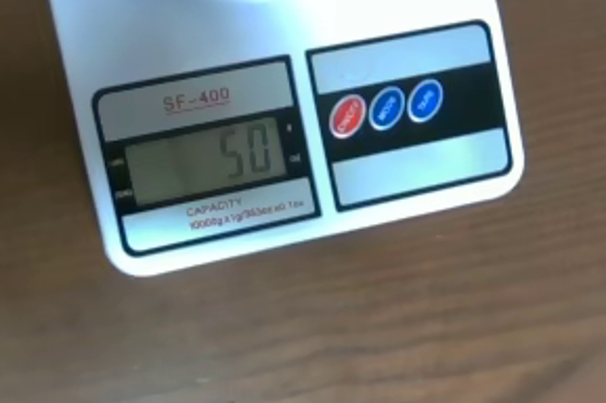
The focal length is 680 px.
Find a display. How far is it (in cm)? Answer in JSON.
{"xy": [227, 156], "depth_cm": 22.5}
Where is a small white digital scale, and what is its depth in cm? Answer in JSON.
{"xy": [288, 72], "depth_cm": 22.7}
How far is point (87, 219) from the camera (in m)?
0.236
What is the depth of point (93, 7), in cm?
21.8
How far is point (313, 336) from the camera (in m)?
0.242
